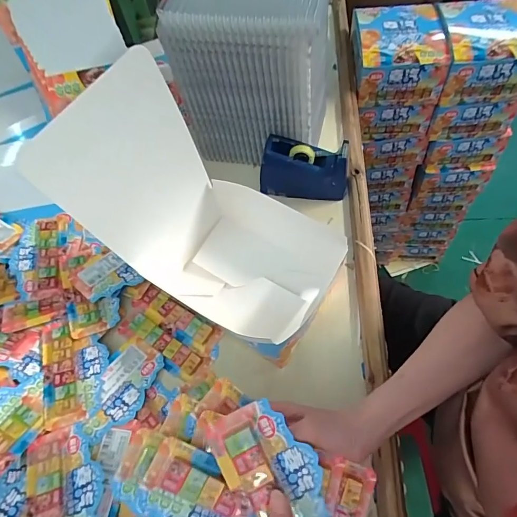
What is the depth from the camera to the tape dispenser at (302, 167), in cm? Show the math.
Edges: (260, 167), (347, 167)
True span across the view ≈ 13.7 cm
Apparent span = 347 − 260 = 87 px
Focal length ≈ 380 px
Distance from the camera = focal length × true span ÷ apparent span = 380 × 13.7 ÷ 87 = 59.8 cm
